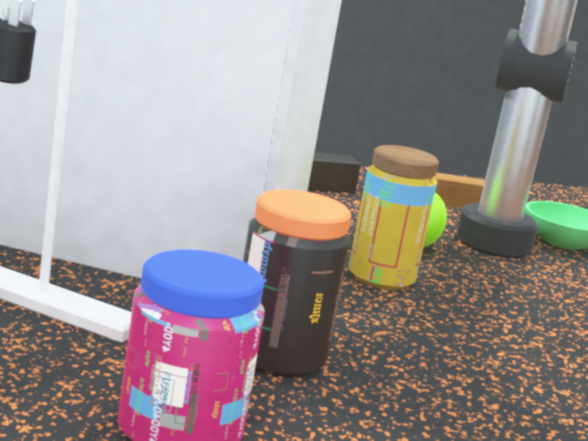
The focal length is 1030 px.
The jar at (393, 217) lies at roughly 35.1 in from the camera.
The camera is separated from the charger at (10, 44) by 24.7 in.
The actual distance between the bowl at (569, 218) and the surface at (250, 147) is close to 20.6 in.
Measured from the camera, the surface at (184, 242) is 32.7 in away.
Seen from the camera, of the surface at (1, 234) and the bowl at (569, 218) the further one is the bowl at (569, 218).
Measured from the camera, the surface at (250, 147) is 31.4 in away.
